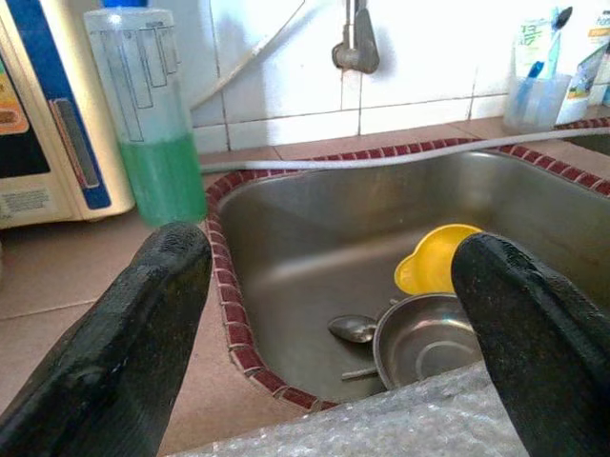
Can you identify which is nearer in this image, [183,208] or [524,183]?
[183,208]

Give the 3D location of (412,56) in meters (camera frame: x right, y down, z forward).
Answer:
(0.145, -0.240, 0.531)

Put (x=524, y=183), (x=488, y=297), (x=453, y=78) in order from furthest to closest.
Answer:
(x=453, y=78)
(x=524, y=183)
(x=488, y=297)

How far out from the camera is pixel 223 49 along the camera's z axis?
44.7 cm

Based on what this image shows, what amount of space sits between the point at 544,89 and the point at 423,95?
15.5 centimetres

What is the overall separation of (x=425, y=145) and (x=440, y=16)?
17.7cm

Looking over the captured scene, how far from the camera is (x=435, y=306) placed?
0.426 m

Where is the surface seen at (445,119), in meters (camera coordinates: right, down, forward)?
(0.215, -0.172, 0.599)

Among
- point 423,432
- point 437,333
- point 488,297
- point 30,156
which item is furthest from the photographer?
point 437,333

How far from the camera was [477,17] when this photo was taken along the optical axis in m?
0.536

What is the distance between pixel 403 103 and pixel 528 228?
0.245 m

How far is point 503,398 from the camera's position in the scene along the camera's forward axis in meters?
0.082

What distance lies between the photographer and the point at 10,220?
29.8cm

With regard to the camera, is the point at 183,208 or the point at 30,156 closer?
the point at 30,156

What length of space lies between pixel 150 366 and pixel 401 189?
0.482m

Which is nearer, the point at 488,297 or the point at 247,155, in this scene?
the point at 488,297

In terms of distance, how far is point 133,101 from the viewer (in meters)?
0.278

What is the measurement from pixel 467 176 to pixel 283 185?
0.846ft

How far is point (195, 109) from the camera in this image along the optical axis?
0.470 m

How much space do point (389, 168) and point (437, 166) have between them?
7.3 cm

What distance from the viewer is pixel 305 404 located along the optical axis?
0.194 m

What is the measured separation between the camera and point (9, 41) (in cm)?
24.4

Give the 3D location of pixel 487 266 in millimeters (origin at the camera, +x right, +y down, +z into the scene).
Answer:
(42, 9, 89)
